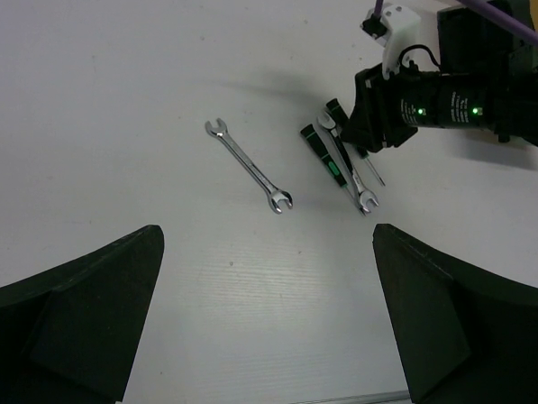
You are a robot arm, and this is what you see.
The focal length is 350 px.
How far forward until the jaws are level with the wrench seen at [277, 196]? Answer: Approx. 185 mm.
